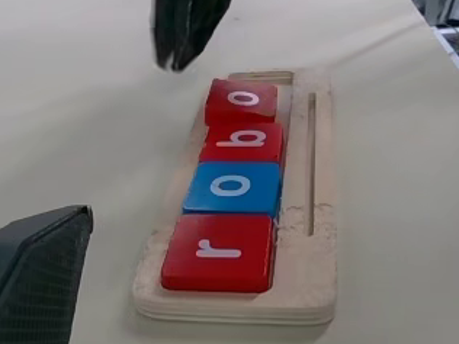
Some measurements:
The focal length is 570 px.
What would you say the width of the red tile at pixel (220, 251) is?
A) 3.2cm
B) 6.3cm
C) 12.5cm
D) 24.8cm
A)
From this vantage point, how far off is the red tile at pixel (220, 251)?
A) 28.5cm
B) 10.5cm
C) 6.3cm
D) 17.3cm
D)
What's the length of the vector from the red tile at pixel (220, 251) to the blue tile at pixel (225, 189)?
A) 2.3cm
B) 3.4cm
C) 4.9cm
B)
ok so the wooden tray and the blue tile at pixel (225, 189), which one is further away from the camera in this shot
A) the wooden tray
B) the blue tile
B)
